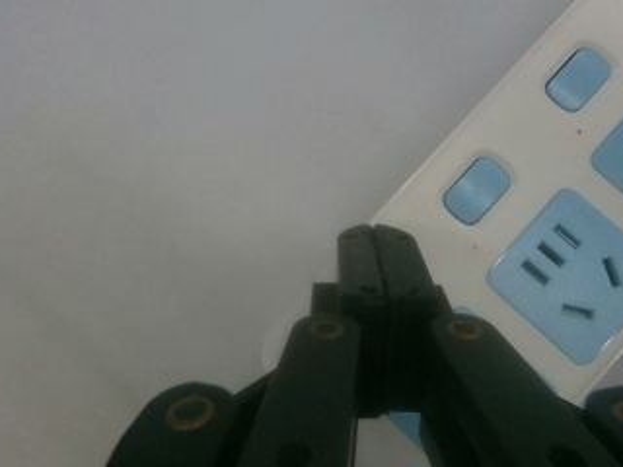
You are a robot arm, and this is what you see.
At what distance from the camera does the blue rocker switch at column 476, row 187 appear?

The camera sees the blue rocker switch at column 476, row 187 at a depth of 4.5 inches.

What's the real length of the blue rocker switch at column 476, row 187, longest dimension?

The overall length of the blue rocker switch at column 476, row 187 works out to 0.8 inches.

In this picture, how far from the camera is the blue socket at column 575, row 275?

From the lens, the blue socket at column 575, row 275 is about 4.3 inches away.

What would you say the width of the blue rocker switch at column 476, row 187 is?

A gripper closing on the blue rocker switch at column 476, row 187 needs an opening of about 0.4 inches.

